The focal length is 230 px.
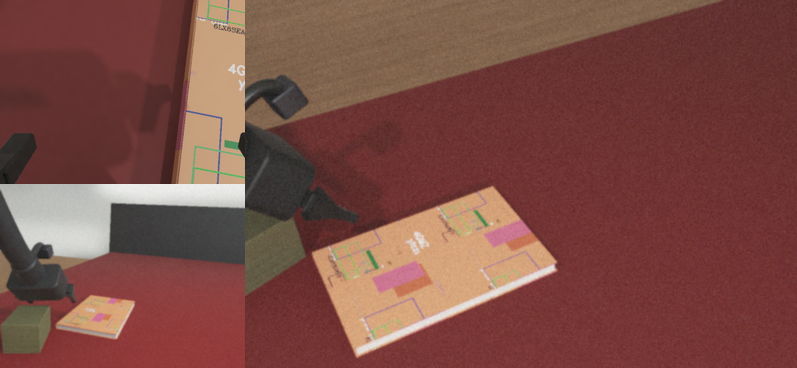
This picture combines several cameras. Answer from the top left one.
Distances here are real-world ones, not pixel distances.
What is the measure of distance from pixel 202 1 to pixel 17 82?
0.478 feet

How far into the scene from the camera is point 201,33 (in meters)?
0.161

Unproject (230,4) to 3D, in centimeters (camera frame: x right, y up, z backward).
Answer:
(8.3, 6.7, -17.0)

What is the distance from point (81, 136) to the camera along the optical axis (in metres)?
0.149

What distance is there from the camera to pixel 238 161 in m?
0.135

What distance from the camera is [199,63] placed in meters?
0.154

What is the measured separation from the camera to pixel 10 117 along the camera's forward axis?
0.151 m

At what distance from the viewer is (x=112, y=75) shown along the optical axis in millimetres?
162

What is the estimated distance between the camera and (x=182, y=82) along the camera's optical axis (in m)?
0.162

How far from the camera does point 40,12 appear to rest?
17.5 centimetres

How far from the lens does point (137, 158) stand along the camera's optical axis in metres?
0.146

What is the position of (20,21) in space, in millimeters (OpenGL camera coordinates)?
(-75, 52, -172)

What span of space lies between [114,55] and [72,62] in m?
0.030

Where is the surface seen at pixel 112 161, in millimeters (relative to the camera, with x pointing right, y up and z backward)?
(-6, -44, -145)
